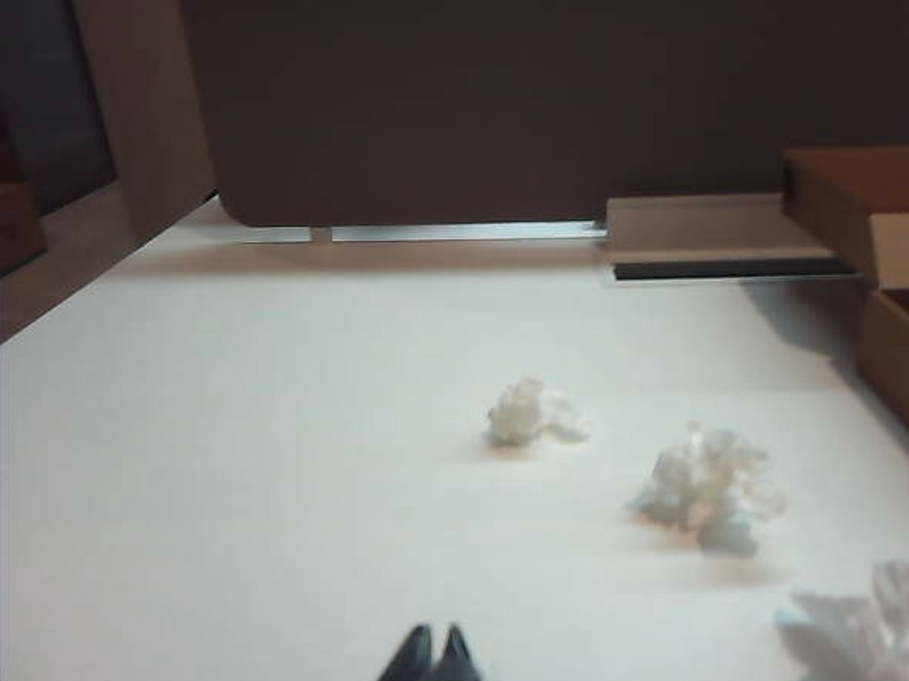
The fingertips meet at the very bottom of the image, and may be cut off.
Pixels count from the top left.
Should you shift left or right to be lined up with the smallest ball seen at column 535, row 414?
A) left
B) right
B
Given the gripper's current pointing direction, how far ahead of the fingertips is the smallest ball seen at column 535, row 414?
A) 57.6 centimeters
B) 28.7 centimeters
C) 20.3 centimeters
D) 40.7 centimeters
B
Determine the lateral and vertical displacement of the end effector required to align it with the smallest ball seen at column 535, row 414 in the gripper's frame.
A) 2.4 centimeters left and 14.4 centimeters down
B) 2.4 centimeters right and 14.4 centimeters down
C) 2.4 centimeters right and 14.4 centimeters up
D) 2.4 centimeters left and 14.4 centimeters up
B
